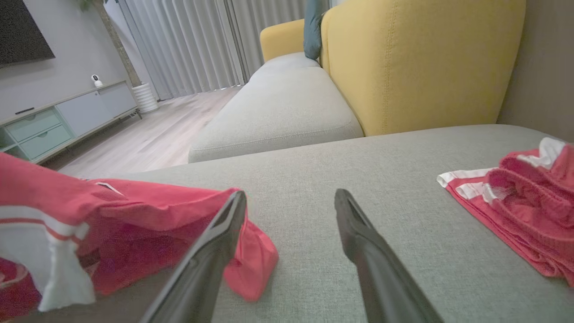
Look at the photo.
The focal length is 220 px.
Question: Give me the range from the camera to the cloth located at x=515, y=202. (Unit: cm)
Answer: 22.4 centimeters, roughly.

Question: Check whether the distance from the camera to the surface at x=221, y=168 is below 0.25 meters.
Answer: No.

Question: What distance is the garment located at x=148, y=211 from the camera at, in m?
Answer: Around 0.184 meters.

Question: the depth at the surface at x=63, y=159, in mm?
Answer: That's 2102 millimeters.

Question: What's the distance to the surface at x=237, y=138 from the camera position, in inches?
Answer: It's about 26.7 inches away.

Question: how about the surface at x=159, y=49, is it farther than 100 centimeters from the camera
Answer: Yes.

